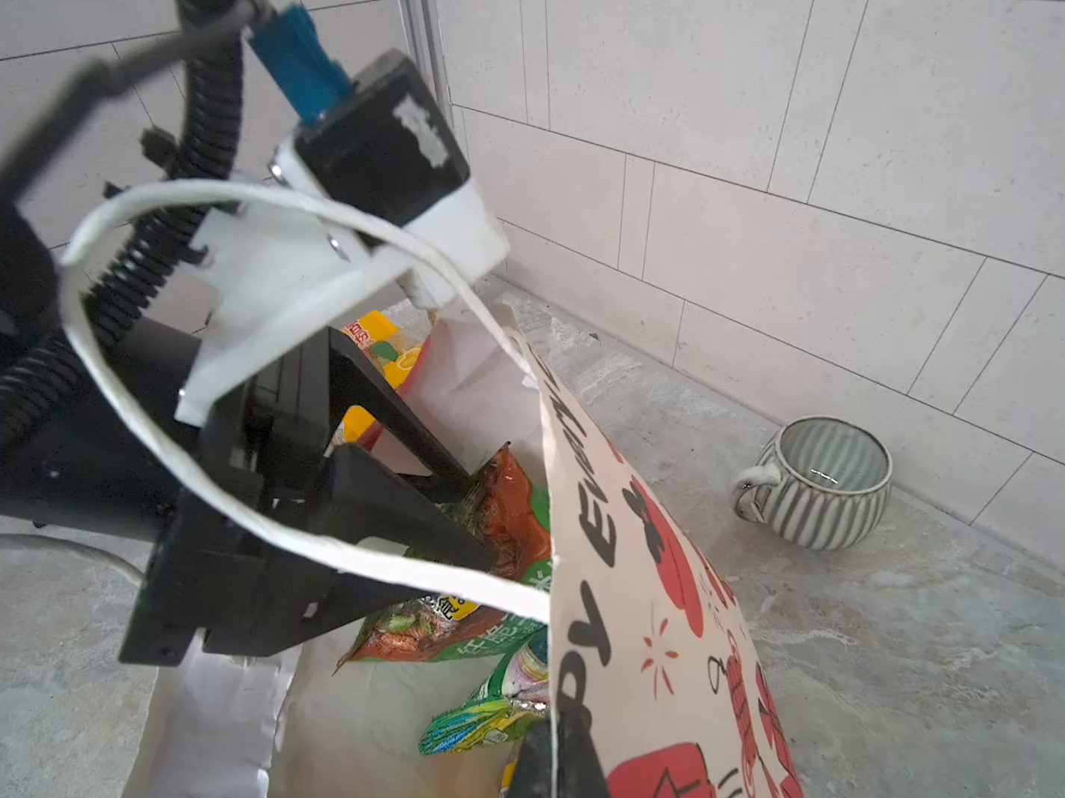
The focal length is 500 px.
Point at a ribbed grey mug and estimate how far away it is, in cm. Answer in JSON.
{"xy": [813, 488], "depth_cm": 38.3}
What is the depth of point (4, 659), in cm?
39.9
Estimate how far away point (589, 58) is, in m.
0.50
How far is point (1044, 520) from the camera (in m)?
0.43
